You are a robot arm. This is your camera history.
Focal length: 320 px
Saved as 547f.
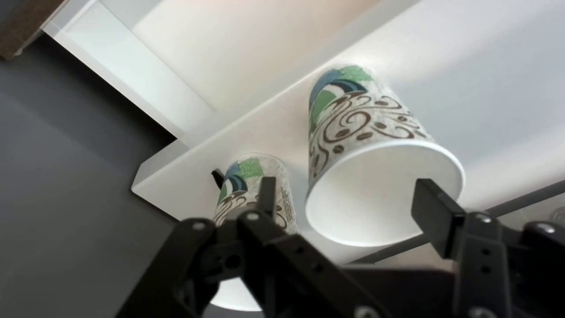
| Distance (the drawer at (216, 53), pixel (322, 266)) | 35.4 centimeters |
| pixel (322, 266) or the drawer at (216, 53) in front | Pixel (322, 266) |
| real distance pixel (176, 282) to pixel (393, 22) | 22.3 centimeters |
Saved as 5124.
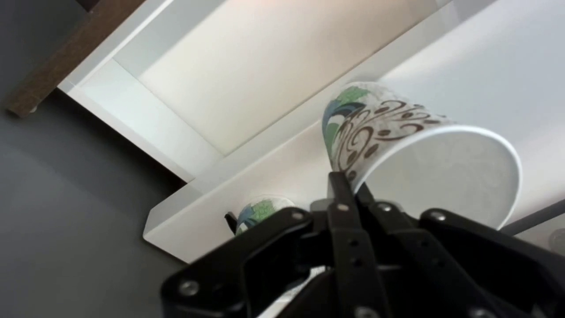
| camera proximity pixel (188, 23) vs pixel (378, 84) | Pixel (378, 84) |
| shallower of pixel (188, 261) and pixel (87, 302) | Pixel (87, 302) |
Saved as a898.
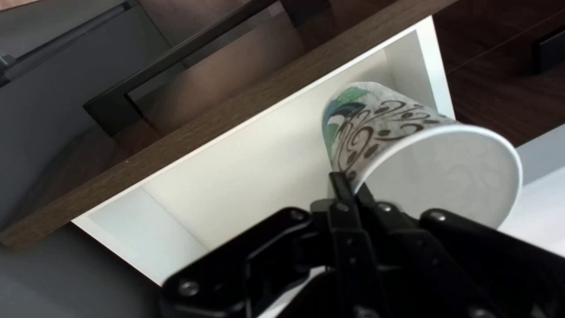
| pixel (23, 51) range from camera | 37.2 centimeters |
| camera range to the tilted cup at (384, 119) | 16.1 centimeters |
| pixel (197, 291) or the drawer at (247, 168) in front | Pixel (197, 291) |
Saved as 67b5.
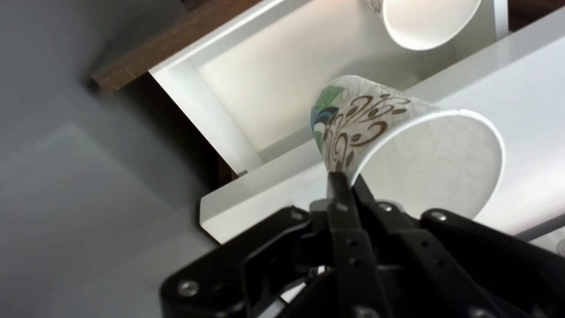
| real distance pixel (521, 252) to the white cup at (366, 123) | 8.3 centimeters |
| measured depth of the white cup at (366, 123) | 16.0 centimeters |
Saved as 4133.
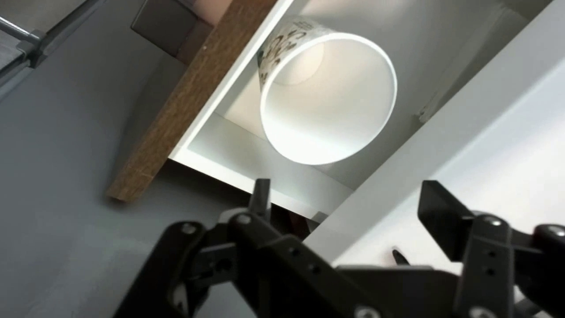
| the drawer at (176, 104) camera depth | 18.8 centimeters |
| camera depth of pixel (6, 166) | 20.5 centimeters |
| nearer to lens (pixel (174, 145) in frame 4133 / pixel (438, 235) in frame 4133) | Pixel (438, 235) in frame 4133 |
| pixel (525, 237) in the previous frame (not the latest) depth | 43.3 centimeters |
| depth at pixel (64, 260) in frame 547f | 27.1 centimeters |
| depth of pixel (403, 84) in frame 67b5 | 43.6 centimeters |
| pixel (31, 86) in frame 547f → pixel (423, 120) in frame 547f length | 36.1 centimeters |
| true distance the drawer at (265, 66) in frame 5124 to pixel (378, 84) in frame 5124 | 17.7 centimeters |
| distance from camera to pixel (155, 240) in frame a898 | 34.1 centimeters |
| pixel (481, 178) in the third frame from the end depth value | 17.1 centimeters |
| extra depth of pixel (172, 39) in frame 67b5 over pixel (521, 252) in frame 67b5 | 15.6 centimeters |
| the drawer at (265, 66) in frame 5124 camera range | 38.6 centimeters |
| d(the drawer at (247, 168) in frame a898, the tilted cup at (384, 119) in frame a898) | 23.0 centimeters |
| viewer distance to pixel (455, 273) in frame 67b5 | 8.4 centimeters |
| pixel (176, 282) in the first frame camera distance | 8.7 centimeters |
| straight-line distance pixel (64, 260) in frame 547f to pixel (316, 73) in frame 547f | 25.9 centimeters |
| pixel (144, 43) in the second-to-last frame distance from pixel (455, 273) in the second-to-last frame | 26.0 centimeters |
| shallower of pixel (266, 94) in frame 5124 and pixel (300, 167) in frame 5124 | Pixel (300, 167) in frame 5124 |
